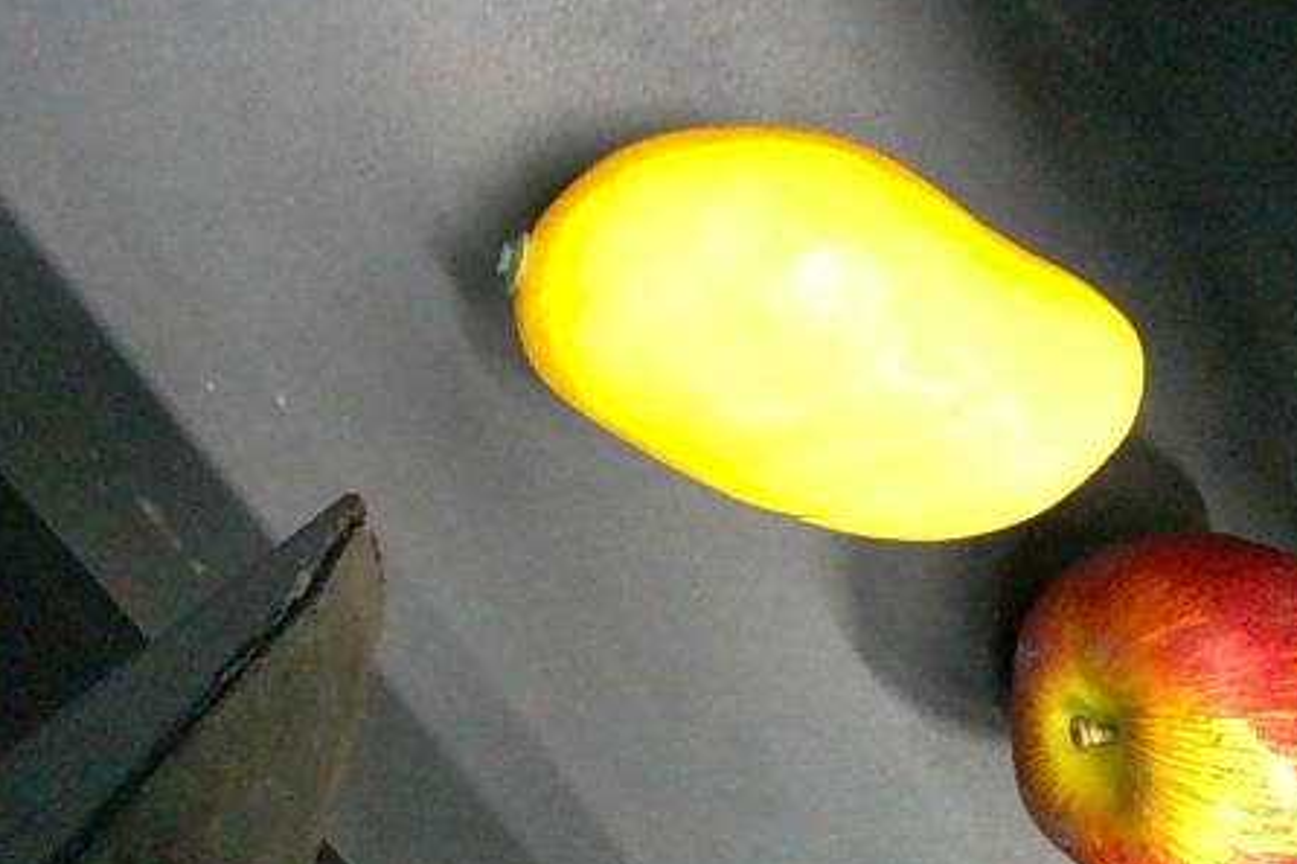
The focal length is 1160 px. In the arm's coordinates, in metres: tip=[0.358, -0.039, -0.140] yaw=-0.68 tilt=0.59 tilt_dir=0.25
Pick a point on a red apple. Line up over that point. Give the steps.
Red apple: at (1202, 722)
Where the gripper would land: (590, 380)
Offset right in the picture ≈ 0.101 m
Offset up in the picture ≈ -0.060 m
Picture right, in the arm's axes = (cos(yaw), sin(yaw)) = (cos(-0.68), sin(-0.68)) = (0.778, -0.629)
Picture up, in the arm's axes = (-sin(yaw), cos(yaw)) = (0.629, 0.778)
Move = offset right × picture right + offset up × picture up = 0.101 × (0.778, -0.629) + (-0.060) × (0.629, 0.778) = (0.041, -0.110) m
Target = tip + move = (0.358, -0.039) + (0.041, -0.110) = (0.399, -0.149) m
Distance to move = √(0.041² + (-0.110)²) = 0.117 m
Already lined up (within 0.02 m)? 0.117 ≥ 0.02, so no
